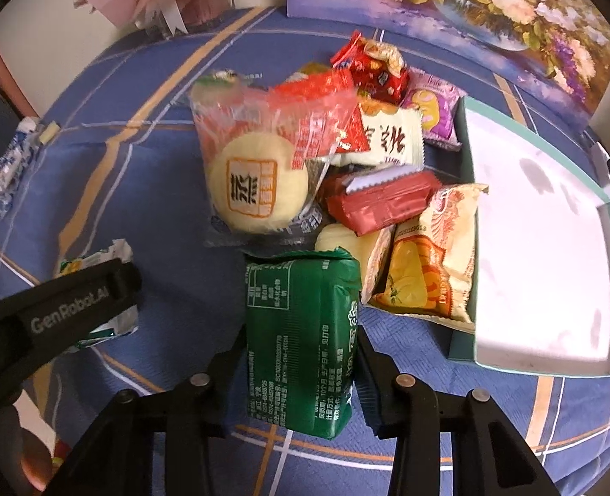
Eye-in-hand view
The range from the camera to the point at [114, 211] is 14 cm.
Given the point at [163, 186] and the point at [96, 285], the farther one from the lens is the point at [163, 186].
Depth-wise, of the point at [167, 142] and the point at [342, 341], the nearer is the point at [342, 341].
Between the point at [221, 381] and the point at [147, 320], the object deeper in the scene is the point at [147, 320].
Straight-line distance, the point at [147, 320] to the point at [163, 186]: 9 cm.
